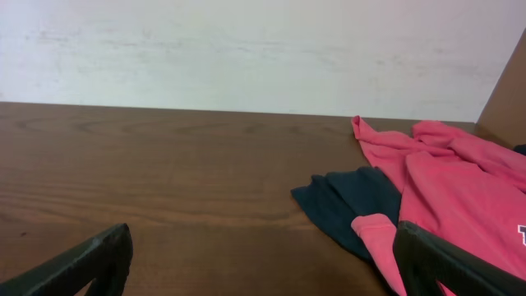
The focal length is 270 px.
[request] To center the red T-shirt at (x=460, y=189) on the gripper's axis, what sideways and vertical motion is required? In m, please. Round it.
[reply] right by 0.25 m, then down by 0.11 m
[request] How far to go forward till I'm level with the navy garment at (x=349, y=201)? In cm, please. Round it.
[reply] 21 cm
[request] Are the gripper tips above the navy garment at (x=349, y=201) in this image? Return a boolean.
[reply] false
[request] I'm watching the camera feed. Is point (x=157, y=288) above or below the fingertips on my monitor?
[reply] below
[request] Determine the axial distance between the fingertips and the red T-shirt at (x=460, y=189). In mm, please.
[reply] 205 mm
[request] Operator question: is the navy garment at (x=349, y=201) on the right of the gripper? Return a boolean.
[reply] true
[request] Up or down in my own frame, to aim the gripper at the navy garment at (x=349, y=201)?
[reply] down
